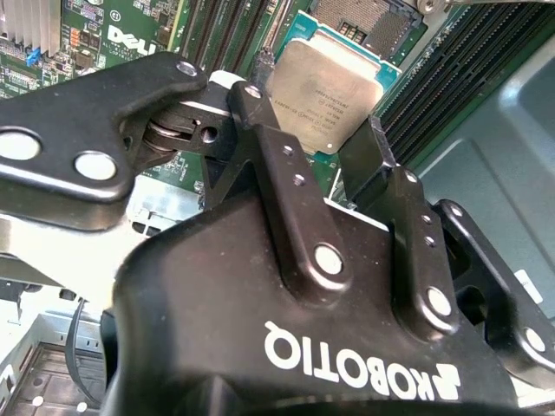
Straight-line distance, the cpu near (334, 91) to point (429, 38)? Answer in m. Answer in a sentence.
Answer: The cpu near (334, 91) and point (429, 38) are 0.089m apart.
Straight-line distance, point (388, 196) to point (63, 61)? Answer in m. Answer in a sentence.
Answer: Point (388, 196) and point (63, 61) are 0.189m apart.
Straight-line distance, point (380, 226) to point (61, 314)? Answer in m. Answer in a sentence.
Answer: Point (380, 226) and point (61, 314) are 0.233m apart.
Straight-line distance, point (68, 65) to point (459, 160)? Answer in m. Answer in a sentence.
Answer: Point (68, 65) and point (459, 160) are 0.232m apart.
is the cpu near (334, 91) closer than 0.051m to the camera
Answer: Nope
Is point (429, 38) farther from the camera than point (61, 314), or is it the other way around? Answer in a sentence.
Answer: Between point (429, 38) and point (61, 314), the object deeper in the scene is point (61, 314).
what depth is point (380, 226) at
Answer in m. Answer in a sentence.
Answer: From the lens, point (380, 226) is about 0.092m away.
